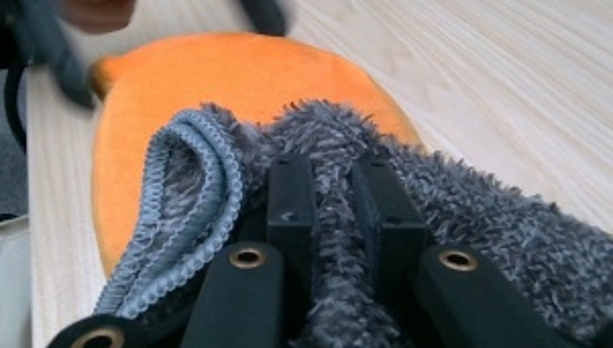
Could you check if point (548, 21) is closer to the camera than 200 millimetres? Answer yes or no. No.
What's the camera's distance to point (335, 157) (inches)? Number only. 4.1
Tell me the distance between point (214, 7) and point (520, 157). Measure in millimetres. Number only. 269
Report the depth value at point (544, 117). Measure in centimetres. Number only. 26.1
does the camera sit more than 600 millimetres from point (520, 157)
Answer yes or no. No.
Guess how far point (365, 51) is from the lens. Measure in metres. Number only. 0.315
